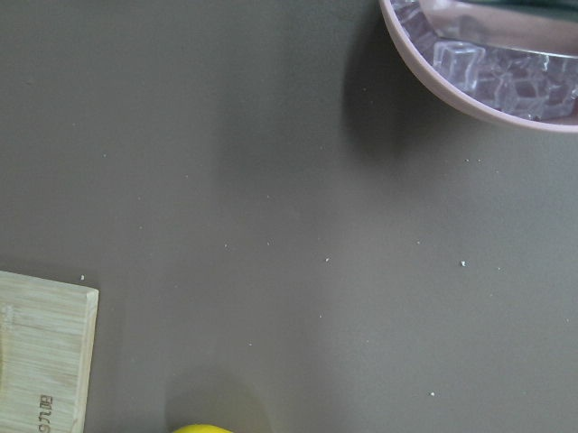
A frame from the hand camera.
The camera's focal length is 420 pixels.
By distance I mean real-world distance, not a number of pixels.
**Straight-line distance, point (542, 96) to point (15, 13)? Roughly is fine.**
It comes to 15 inches.

**Give an estimate of the distance between point (113, 38) and point (452, 265). Roughly is fine.**
Estimated: 12 inches.

**Tell me which of point (342, 356) and point (542, 96) is more distant from the lens.**
That would be point (342, 356).

**I want to know how far point (81, 301) is from point (342, 356). Roughly is fine.**
8 inches or so.

**Can you tell how far point (452, 265) is from the camera? Roughly is fine.**
12 inches or so.

**From where the camera is, is point (540, 35) the more distant one compared to point (81, 301)? Yes or no?**
No.

**How far is point (15, 13) from where the picture was taken? Roughly is fine.**
Somewhere near 13 inches.

